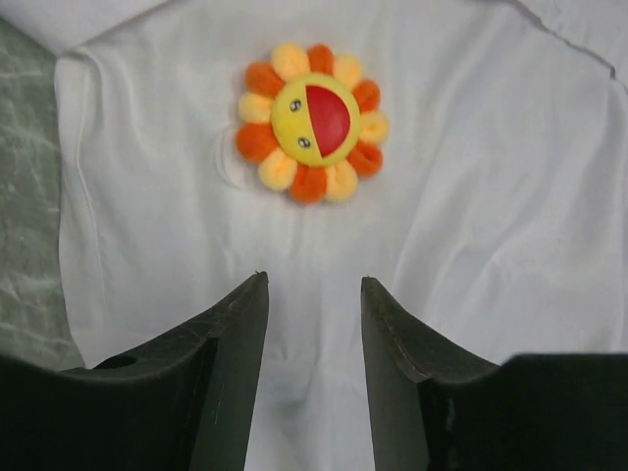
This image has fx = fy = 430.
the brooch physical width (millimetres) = 66
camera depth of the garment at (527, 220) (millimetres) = 247
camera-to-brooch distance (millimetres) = 180
